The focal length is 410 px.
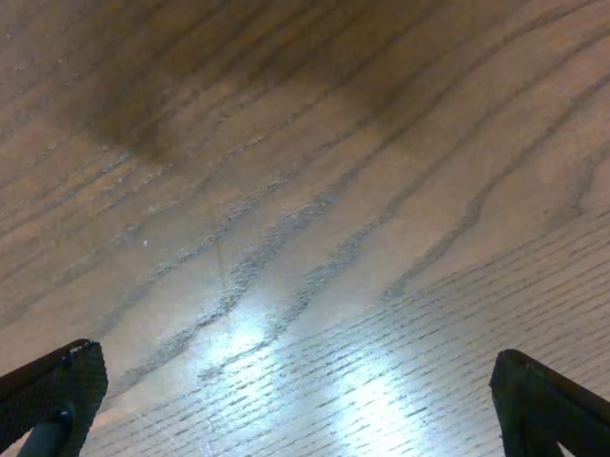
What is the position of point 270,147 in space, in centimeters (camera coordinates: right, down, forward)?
(-1.2, -2.8, 14.1)

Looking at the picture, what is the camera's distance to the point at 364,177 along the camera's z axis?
145mm

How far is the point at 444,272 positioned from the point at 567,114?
6.8cm

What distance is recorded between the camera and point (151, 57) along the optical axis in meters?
0.13

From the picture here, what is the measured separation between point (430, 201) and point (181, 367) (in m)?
0.12

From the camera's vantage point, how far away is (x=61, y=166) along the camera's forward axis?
14.0 cm

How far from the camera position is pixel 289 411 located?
0.558 ft

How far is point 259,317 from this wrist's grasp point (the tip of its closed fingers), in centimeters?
6.5

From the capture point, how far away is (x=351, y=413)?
0.17 m

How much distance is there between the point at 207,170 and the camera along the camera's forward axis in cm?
14.3

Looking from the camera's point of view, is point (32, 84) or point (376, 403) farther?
point (376, 403)

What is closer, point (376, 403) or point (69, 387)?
point (69, 387)

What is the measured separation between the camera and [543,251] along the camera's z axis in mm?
155

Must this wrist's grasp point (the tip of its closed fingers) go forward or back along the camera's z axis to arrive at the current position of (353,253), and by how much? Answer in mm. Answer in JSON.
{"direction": "forward", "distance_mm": 58}

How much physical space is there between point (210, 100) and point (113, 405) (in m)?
0.13

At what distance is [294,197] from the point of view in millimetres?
146

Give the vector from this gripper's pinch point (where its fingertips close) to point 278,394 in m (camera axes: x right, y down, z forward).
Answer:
(-0.008, 0.033, 0.073)

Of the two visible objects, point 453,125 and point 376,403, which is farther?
point 376,403

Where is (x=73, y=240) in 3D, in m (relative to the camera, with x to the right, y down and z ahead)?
(-0.085, 0.004, 0.148)

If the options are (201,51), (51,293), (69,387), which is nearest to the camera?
(69,387)

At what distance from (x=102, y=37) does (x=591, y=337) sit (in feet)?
0.69

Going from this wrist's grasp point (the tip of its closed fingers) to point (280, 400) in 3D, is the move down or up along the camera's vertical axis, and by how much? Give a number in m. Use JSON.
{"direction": "down", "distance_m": 0.036}

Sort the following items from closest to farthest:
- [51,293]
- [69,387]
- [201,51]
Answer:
[69,387] < [201,51] < [51,293]

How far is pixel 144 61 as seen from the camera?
13.2cm

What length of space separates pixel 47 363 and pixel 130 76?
0.09 m

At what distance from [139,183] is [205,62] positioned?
0.155 ft

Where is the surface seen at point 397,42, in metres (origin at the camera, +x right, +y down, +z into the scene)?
(0.030, -0.060, 0.134)
